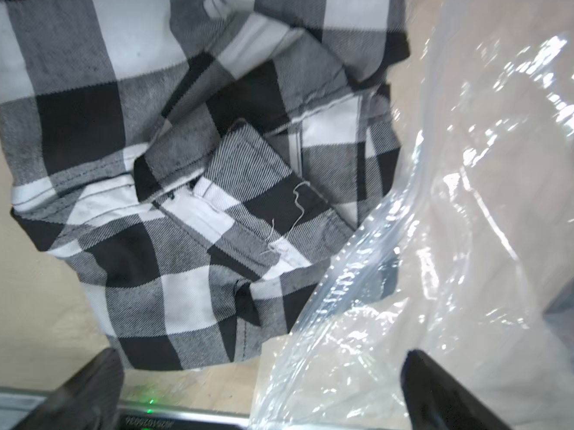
- What's the left-right separation from the fingertips to the plaid shirt located at 188,72? Tell me briefly.
- 4 cm left, roughly.
- Tell me how much farther the gripper must advance to line up with the plaid shirt located at 188,72. Tell me briefly.
- Something like 11 cm.
